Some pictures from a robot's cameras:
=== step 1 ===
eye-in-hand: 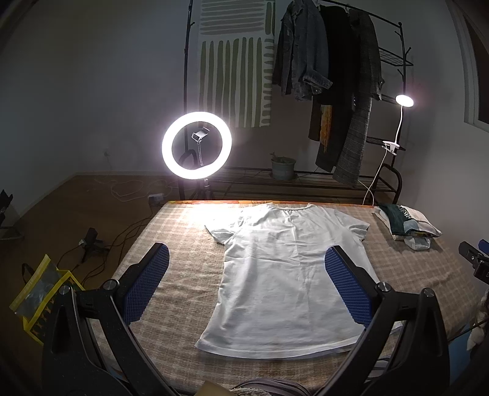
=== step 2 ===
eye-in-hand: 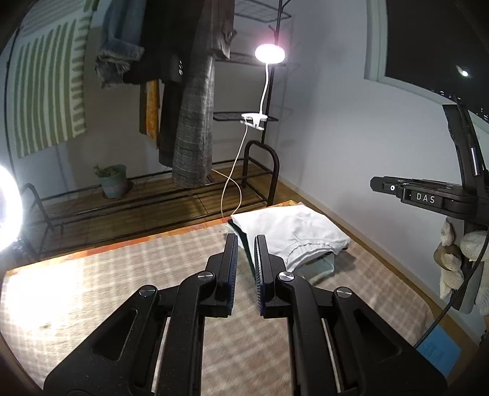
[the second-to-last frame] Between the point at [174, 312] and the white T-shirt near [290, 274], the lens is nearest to the point at [174, 312].
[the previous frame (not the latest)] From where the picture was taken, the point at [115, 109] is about 1.35 m away.
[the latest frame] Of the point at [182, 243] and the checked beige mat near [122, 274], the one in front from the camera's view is the checked beige mat near [122, 274].
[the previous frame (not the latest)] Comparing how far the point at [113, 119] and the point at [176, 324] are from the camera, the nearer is the point at [176, 324].
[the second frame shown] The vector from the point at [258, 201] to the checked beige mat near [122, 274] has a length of 0.99 m.
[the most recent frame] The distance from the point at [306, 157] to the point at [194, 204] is 0.79 m.
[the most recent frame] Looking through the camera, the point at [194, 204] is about 1.13 m away.
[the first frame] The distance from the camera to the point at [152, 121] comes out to 1.41 m.
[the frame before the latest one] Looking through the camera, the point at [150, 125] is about 1.43 m away.
